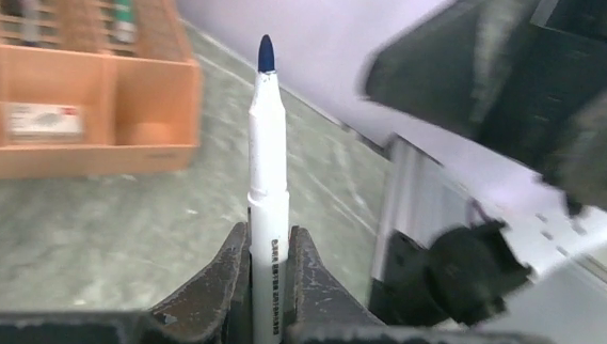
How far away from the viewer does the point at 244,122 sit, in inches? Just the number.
22.2
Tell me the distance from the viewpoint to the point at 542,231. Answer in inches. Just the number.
16.3
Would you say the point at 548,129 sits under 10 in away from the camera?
yes
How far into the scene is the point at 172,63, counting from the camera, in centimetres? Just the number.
42.7
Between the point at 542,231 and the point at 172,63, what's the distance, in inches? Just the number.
14.6
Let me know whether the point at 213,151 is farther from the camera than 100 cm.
no
